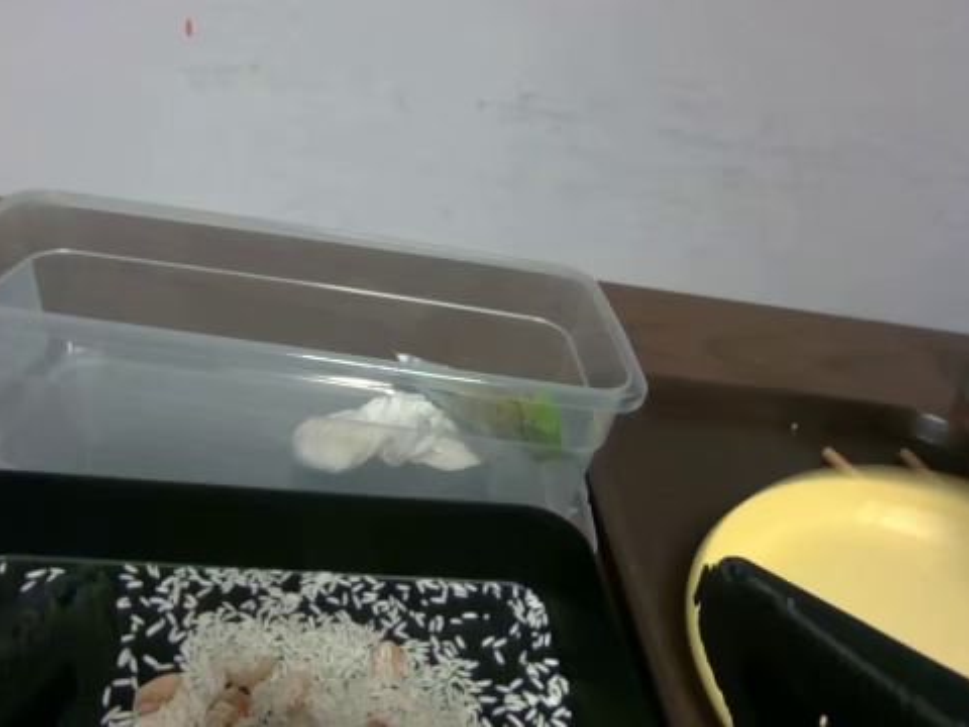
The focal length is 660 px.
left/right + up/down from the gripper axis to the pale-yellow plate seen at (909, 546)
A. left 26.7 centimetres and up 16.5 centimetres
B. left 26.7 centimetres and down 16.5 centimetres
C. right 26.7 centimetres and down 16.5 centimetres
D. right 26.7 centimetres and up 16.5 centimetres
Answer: C. right 26.7 centimetres and down 16.5 centimetres
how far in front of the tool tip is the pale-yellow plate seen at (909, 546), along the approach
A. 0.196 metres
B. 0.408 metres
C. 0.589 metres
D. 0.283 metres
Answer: A. 0.196 metres
